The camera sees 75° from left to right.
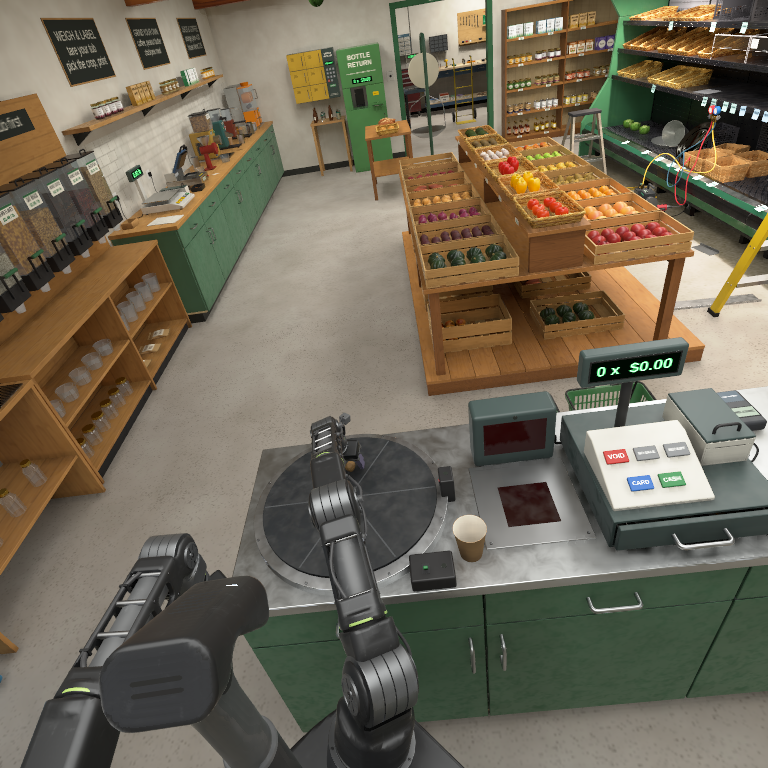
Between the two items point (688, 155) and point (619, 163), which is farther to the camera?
point (619, 163)

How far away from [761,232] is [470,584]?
3079mm

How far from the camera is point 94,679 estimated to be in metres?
0.56

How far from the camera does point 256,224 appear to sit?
6822 mm

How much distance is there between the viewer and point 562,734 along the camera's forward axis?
5.610 ft

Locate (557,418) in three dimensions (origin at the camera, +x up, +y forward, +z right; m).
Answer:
(-0.114, 1.655, 0.574)

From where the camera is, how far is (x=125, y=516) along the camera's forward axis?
2.82m

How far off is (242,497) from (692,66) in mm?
6958

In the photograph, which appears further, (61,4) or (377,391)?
(61,4)

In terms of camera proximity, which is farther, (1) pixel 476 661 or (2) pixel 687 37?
(2) pixel 687 37

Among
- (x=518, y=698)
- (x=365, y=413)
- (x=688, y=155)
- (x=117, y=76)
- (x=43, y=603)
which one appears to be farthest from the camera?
(x=688, y=155)

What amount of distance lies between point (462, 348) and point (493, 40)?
22.357ft

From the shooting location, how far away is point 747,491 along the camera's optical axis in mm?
1212

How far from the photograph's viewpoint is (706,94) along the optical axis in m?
4.90

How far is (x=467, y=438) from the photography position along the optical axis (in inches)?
64.56

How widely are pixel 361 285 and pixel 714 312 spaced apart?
2888 millimetres

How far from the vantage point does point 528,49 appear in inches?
309.95

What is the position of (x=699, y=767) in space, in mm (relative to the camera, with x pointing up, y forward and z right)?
(-1217, 1589, 1001)

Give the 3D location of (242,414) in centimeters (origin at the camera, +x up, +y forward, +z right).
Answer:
(-20.9, 342.9, -96.9)

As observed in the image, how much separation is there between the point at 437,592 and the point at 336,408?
218.1cm

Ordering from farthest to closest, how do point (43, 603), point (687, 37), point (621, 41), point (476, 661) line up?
1. point (621, 41)
2. point (687, 37)
3. point (43, 603)
4. point (476, 661)

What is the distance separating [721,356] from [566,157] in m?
2.17

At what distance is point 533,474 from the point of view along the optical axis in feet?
4.83
